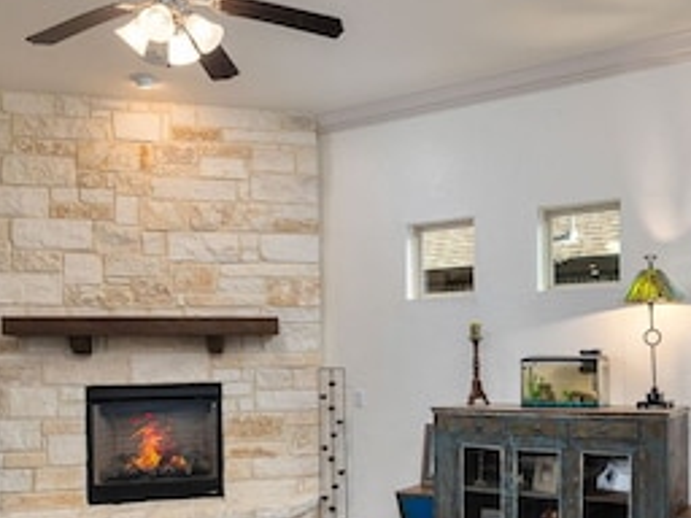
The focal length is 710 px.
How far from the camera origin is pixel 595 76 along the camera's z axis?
4.49 meters

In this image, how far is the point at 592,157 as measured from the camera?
4.45 meters

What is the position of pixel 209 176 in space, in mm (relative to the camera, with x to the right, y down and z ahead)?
(-940, -553, 5526)

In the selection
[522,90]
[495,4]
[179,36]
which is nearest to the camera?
[179,36]

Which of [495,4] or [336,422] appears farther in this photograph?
[336,422]

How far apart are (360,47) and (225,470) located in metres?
3.07

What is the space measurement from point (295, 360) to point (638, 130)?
9.51ft

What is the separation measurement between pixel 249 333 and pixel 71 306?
123 centimetres

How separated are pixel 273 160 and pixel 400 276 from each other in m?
1.30

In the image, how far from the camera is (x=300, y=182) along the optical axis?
561cm

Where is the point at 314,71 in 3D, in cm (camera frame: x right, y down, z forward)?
(-15, -118, 495)

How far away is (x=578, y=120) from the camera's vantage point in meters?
4.54

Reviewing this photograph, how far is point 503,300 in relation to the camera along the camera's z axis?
4.69 m

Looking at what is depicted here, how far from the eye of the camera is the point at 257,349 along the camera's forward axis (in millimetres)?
5415

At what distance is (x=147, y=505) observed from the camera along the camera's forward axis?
501 cm

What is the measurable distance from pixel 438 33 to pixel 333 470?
10.3ft

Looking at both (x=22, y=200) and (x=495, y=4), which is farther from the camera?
(x=22, y=200)

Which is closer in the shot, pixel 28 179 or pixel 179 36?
pixel 179 36

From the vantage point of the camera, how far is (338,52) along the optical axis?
4.64 metres

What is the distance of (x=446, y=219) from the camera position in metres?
5.08

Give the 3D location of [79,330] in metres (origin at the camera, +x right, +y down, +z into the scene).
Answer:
(-1.75, 0.53, 5.10)

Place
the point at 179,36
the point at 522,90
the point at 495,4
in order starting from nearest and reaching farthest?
the point at 179,36, the point at 495,4, the point at 522,90

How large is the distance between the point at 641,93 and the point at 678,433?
2.08 meters
